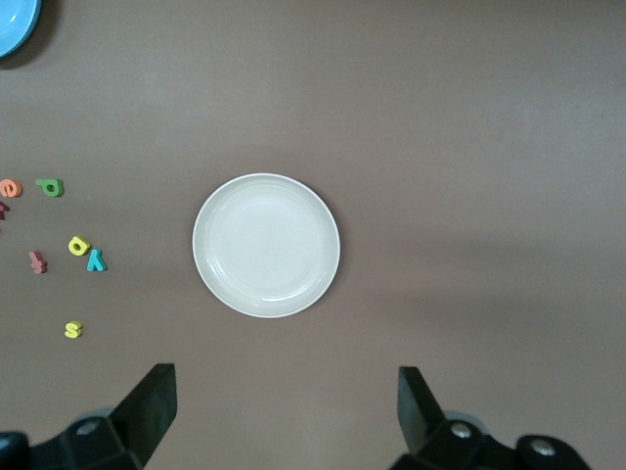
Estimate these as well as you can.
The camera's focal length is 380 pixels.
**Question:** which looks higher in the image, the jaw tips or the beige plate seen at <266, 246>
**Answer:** the beige plate seen at <266, 246>

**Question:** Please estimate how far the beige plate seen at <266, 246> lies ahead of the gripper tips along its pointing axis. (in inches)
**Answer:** 14.4

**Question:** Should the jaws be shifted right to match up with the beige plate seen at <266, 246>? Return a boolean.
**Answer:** false

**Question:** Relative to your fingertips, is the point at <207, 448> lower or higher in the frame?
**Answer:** lower

